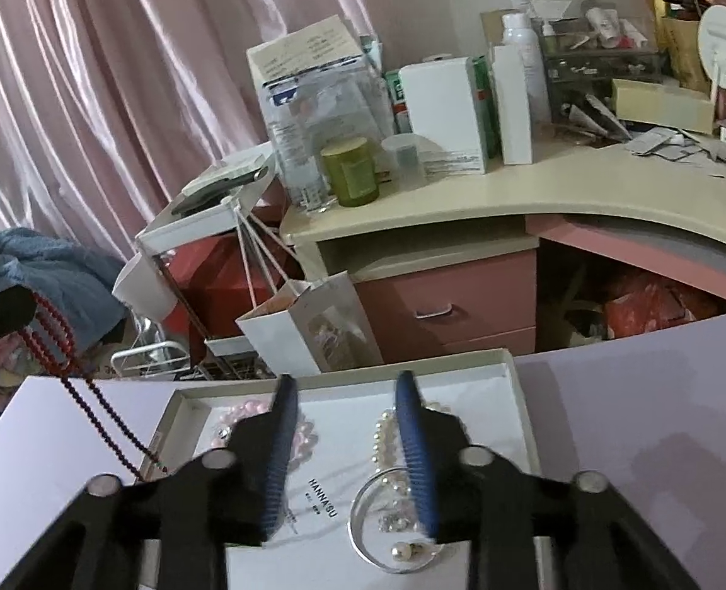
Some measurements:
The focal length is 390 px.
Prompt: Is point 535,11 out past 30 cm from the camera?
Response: Yes.

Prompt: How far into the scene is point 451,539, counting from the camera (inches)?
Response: Approximately 2.7 in.

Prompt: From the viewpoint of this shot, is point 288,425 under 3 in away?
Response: No.

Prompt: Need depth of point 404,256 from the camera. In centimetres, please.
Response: Approximately 62.8 cm.

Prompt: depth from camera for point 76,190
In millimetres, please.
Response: Approximately 885 mm.

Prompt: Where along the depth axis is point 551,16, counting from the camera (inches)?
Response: Approximately 22.0 in.

